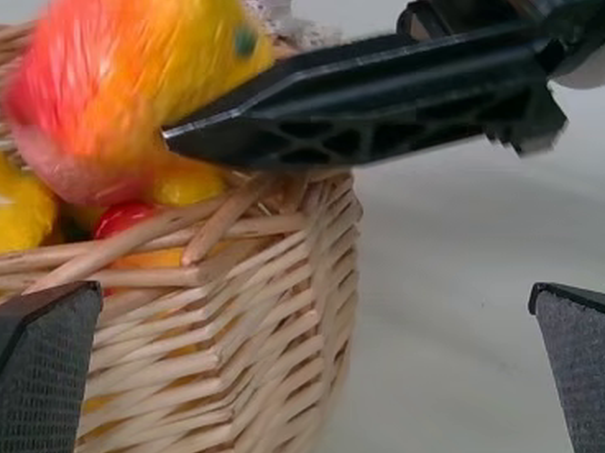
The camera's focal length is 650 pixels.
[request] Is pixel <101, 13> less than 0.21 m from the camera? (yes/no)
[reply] Yes.
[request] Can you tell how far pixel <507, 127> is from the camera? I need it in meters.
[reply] That's 0.136 m.
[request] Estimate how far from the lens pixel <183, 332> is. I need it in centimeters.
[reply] 14.2 cm.
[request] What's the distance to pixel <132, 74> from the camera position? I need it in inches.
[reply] Estimated at 5.3 in.
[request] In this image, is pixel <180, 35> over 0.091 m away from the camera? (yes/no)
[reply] Yes.
